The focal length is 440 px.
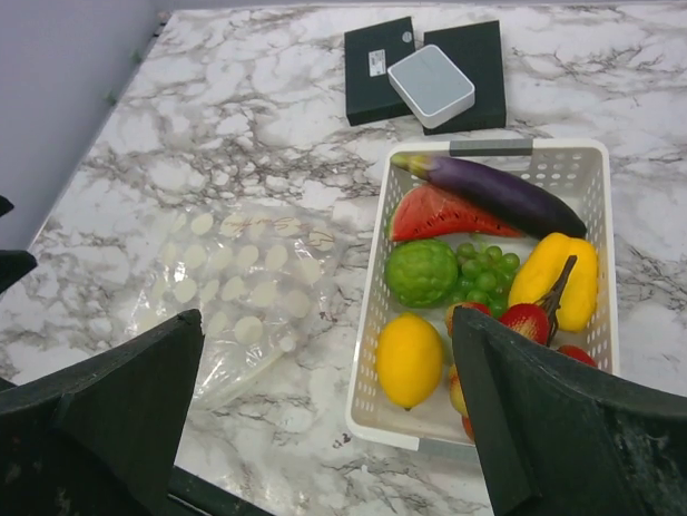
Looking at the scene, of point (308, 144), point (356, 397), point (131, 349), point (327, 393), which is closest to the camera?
point (131, 349)

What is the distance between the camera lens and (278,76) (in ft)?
2.250

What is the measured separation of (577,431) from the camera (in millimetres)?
70

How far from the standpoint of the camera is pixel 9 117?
681 millimetres

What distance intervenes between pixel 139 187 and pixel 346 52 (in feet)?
1.225

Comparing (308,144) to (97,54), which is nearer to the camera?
(308,144)

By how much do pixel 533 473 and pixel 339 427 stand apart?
0.387 m

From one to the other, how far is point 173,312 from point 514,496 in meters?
0.478

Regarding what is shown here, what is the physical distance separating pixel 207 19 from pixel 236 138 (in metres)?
0.312

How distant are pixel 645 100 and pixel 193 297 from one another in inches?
22.41

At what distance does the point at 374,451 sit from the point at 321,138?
1.332 ft

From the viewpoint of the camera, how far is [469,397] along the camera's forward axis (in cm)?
13.2

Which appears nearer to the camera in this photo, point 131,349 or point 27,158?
point 131,349

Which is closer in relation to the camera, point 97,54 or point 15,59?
point 15,59

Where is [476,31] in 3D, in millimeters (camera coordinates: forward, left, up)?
(573, -175, 298)

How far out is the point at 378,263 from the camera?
43.1 centimetres

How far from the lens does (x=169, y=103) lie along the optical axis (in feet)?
2.413

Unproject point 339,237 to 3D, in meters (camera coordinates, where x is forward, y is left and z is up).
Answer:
(0.539, 0.005, 0.024)

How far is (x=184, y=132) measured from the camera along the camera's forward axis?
0.696m

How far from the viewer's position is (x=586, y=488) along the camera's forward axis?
2.67 inches

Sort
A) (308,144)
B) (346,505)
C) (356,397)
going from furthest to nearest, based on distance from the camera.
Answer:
(308,144) → (346,505) → (356,397)

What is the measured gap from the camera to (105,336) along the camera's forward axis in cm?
58.0

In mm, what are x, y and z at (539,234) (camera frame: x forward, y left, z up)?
(433, -196, 23)
